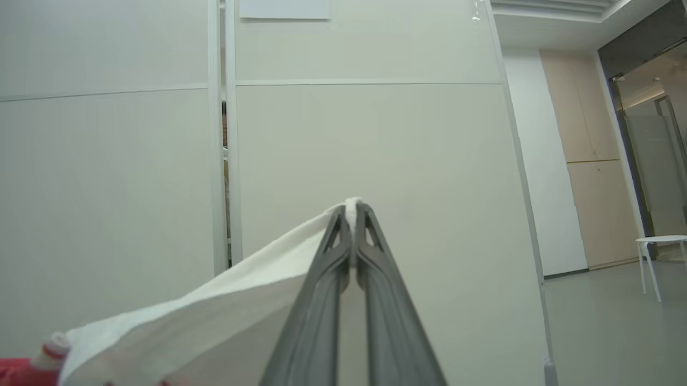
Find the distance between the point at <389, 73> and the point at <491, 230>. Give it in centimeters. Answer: 64.6 cm.
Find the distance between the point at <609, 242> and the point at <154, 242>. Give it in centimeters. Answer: 357.4 cm.
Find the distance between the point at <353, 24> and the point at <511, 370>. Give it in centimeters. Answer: 127.2 cm.
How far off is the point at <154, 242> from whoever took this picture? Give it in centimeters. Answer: 75.9 cm.
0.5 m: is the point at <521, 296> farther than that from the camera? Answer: Yes.
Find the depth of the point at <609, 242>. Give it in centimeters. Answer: 245.4 cm.
